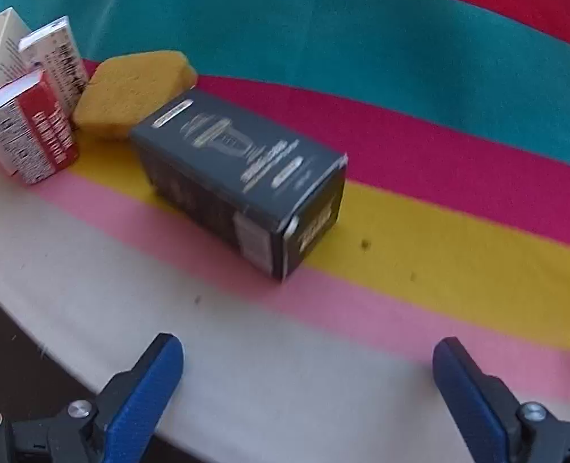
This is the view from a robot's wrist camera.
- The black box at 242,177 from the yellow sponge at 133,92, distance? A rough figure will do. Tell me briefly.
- Just about 10 cm.
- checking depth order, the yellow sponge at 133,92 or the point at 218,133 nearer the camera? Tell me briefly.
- Going with the point at 218,133.
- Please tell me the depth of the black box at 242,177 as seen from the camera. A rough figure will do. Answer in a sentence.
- The camera is 12 cm from the black box at 242,177.
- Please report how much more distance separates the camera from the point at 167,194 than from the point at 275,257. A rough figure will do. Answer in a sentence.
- Depth difference is 3 cm.
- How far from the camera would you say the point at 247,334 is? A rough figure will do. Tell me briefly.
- Maybe 13 cm.
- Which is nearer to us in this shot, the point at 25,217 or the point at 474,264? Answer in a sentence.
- That would be the point at 474,264.
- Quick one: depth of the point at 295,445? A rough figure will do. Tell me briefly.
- Roughly 11 cm from the viewpoint.
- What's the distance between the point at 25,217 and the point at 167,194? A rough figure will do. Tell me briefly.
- Around 10 cm.
